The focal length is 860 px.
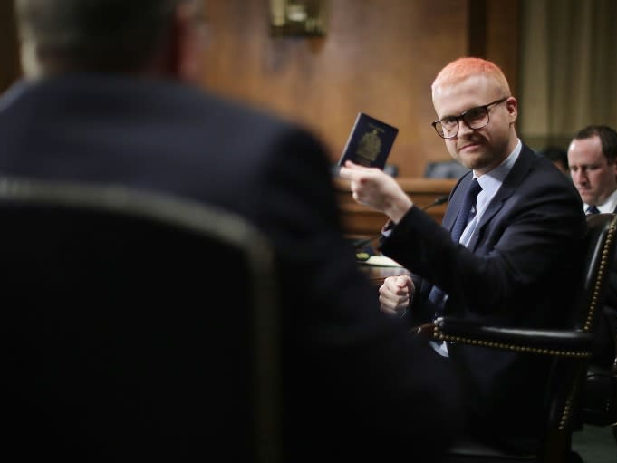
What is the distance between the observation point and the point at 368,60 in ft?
25.4

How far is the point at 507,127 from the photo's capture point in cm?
218

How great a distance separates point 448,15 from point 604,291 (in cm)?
599

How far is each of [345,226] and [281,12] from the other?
7.19 m

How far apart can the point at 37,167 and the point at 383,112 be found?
7135mm

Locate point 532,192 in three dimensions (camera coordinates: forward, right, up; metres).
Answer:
(2.04, 0.53, 0.09)

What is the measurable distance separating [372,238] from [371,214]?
2.26 m

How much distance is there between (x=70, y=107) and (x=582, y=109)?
726cm

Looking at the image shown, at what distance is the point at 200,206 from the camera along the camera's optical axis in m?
0.68

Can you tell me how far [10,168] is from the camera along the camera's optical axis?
27.5 inches

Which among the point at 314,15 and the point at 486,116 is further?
the point at 314,15

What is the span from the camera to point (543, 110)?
7.50 m

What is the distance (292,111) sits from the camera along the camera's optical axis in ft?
25.7

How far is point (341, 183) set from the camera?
5277 millimetres

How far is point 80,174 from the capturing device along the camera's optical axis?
0.69 m

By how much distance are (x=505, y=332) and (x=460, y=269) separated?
0.17 metres

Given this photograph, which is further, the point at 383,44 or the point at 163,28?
the point at 383,44

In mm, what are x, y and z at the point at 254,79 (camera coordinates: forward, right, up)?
(7955, -505, 1414)

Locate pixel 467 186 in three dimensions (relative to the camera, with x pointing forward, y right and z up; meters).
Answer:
(2.35, 0.44, 0.12)

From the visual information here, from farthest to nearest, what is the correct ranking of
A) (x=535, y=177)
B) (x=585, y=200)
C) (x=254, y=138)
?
(x=585, y=200) → (x=535, y=177) → (x=254, y=138)

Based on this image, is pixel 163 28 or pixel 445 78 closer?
pixel 163 28

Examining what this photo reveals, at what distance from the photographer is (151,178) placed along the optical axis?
2.26 ft

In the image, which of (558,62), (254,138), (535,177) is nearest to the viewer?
(254,138)
